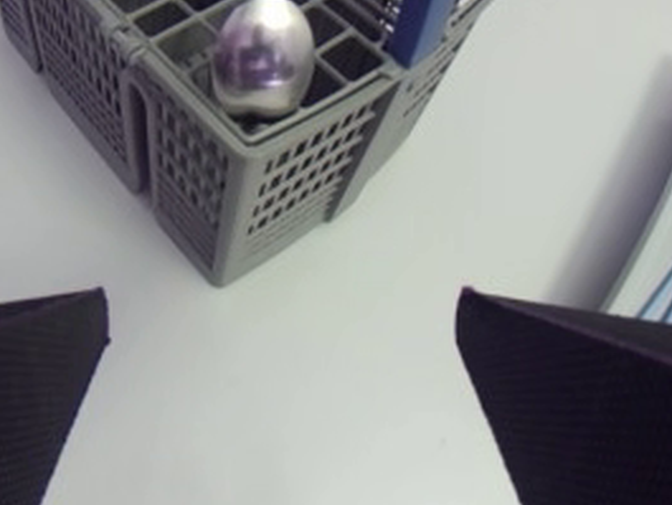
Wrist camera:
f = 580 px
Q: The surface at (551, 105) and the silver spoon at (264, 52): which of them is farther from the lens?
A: The surface at (551, 105).
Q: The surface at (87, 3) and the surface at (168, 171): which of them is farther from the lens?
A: The surface at (168, 171).
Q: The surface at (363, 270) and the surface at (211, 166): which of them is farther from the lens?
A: The surface at (363, 270).
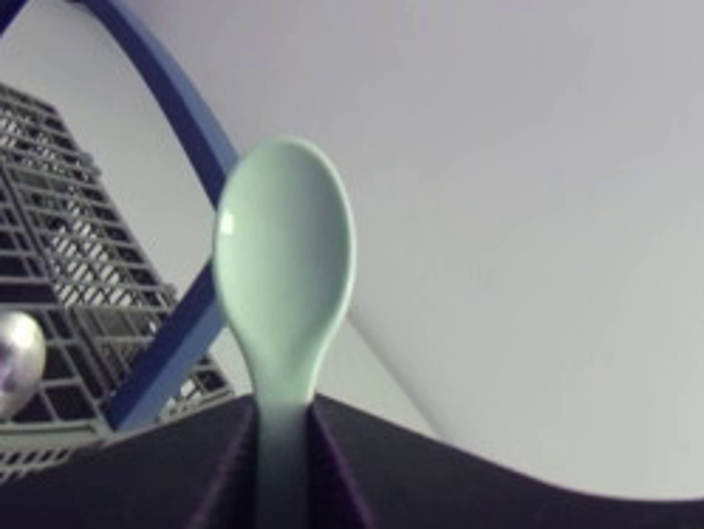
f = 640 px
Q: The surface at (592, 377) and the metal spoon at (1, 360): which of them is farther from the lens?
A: The surface at (592, 377).
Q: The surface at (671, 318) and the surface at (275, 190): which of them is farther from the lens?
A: The surface at (671, 318).
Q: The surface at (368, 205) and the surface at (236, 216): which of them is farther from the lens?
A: The surface at (368, 205).
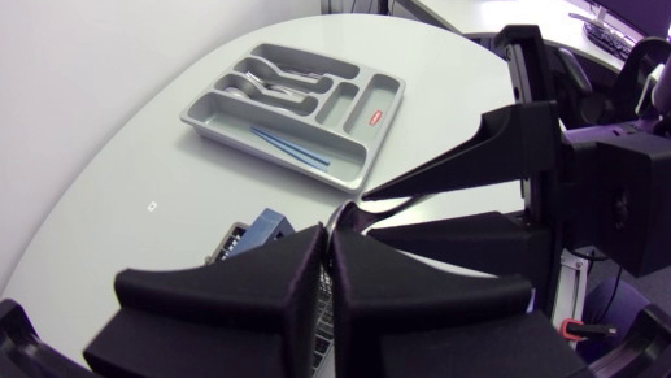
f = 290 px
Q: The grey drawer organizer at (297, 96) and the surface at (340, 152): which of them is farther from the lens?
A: The grey drawer organizer at (297, 96).
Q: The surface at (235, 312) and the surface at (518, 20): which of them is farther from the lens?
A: The surface at (518, 20).
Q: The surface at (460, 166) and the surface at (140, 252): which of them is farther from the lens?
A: The surface at (140, 252).
